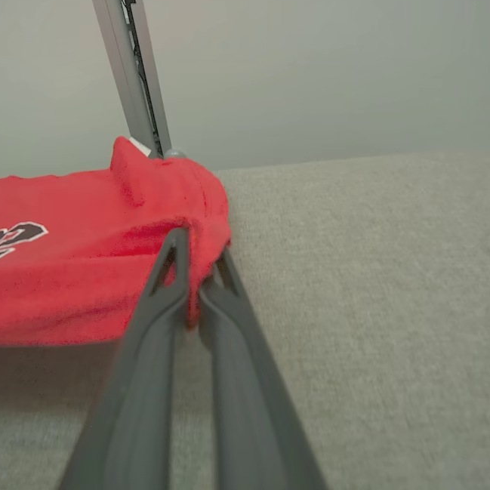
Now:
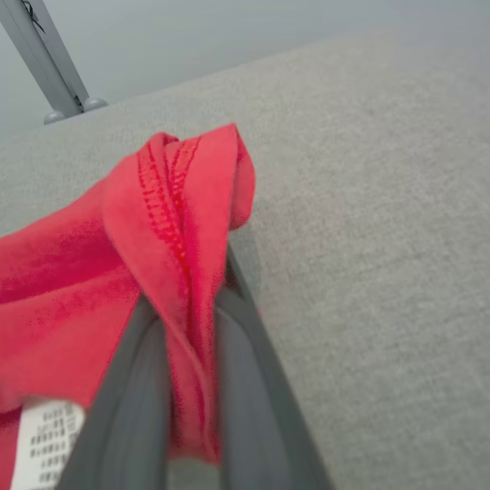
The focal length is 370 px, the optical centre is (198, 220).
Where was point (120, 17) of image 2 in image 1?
[217, 72]
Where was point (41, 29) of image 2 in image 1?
[141, 67]
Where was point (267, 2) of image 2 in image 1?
[361, 87]
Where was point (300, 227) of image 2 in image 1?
[416, 373]
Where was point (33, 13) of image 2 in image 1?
[138, 50]
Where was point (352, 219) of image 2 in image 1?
[472, 378]
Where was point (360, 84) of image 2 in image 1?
[475, 216]
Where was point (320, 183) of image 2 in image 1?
[437, 324]
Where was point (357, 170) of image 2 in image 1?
[476, 320]
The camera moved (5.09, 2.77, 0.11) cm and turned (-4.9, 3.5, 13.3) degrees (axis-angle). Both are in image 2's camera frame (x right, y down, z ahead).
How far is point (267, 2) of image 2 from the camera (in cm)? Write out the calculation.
In image 1: (361, 87)
Lens distortion: small
Corrected for the turn = (361, 87) rotated by (4.9, -3.5, -13.3) degrees = (302, 21)
Shift in x = 302 − 267 = 35 px
Pixels from centre = 302 − 198 = 104 px
Depth = (focal length × move right − pixels from centre × move ahead) ÷ shift = (370 × 5.09 − 104 × 0.11) ÷ 35 = (1883.3 − 11.44) ÷ 35 = 1871.86 ÷ 35 = 53.5 cm
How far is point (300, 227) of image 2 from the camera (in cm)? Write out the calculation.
In image 1: (416, 373)
Lens distortion: small
Corrected for the turn = (416, 373) rotated by (4.9, -3.5, -13.3) degrees = (406, 285)
Shift in x = 406 − 300 = 106 px
Pixels from centre = 406 − 198 = 208 px
Depth = (focal length × move right − pixels from centre × move ahead) ÷ shift = (370 × 5.09 − 208 × 0.11) ÷ 106 = (1883.3 − 22.88) ÷ 106 = 1860.42 ÷ 106 = 17.6 cm
